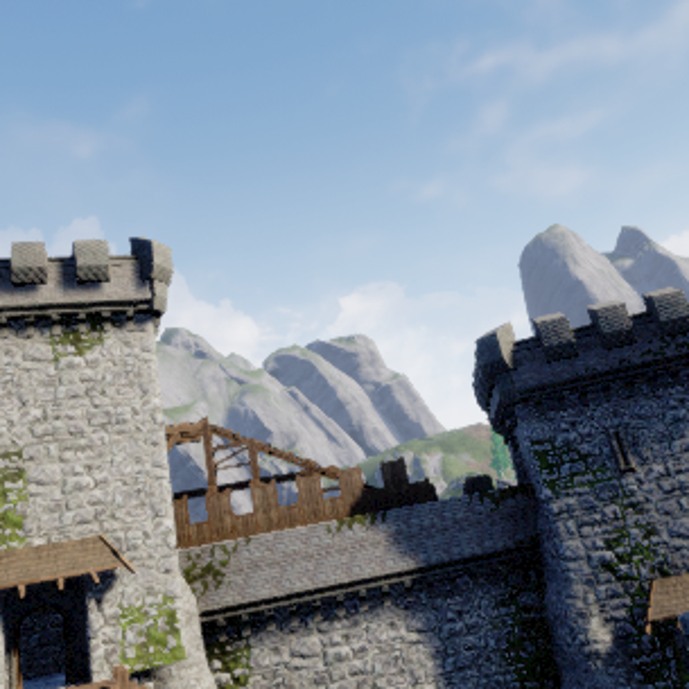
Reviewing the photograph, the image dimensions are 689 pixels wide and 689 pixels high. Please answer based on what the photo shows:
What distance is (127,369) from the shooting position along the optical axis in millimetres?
30588

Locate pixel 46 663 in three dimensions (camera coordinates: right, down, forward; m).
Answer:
(-13.36, 14.09, 33.28)

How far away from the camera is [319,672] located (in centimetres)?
3104

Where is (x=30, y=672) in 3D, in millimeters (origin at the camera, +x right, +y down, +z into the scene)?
(-13931, 14353, 32974)

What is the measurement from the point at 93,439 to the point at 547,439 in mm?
19204

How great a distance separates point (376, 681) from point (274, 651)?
4.37 meters

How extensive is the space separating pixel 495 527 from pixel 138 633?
15.5 m

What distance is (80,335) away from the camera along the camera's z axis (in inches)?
1193

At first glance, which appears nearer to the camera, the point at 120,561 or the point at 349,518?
the point at 120,561

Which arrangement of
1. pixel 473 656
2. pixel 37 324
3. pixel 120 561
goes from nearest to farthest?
pixel 120 561
pixel 37 324
pixel 473 656

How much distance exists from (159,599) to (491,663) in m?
14.2

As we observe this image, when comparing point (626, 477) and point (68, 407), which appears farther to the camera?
point (626, 477)

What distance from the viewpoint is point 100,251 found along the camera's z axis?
30.7 meters

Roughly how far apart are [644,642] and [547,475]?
7163mm

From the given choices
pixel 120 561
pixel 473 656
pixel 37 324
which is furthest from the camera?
pixel 473 656

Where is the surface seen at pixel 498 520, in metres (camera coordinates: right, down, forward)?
(6.79, 7.71, 33.06)

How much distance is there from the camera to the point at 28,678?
32.9 metres

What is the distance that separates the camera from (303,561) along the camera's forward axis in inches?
1248

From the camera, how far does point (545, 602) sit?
32004 mm

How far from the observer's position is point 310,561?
104 feet

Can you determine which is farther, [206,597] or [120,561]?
[206,597]

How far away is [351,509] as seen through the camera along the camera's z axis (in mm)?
33163

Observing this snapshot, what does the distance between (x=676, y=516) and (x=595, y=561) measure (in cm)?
384
